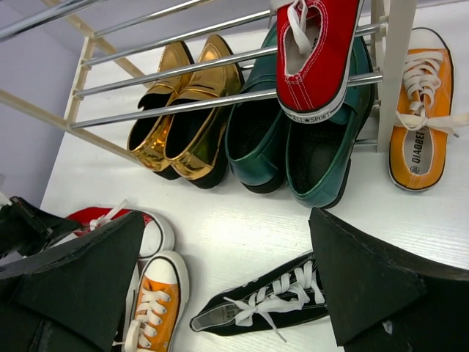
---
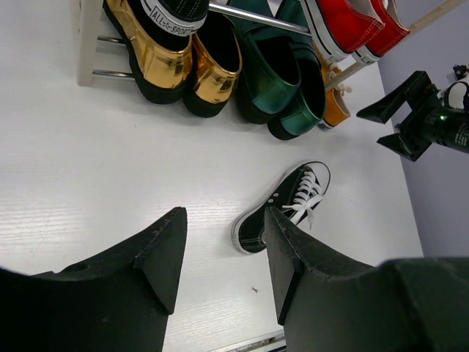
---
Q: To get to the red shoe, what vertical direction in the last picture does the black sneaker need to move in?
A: up
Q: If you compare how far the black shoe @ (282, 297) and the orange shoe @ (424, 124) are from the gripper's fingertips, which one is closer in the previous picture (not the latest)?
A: black shoe
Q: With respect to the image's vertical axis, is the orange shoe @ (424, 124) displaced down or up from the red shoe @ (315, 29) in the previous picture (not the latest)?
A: down
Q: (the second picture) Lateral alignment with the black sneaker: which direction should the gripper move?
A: right
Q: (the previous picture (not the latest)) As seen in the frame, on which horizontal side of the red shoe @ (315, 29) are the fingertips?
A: left
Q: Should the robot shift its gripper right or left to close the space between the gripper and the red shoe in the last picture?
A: right
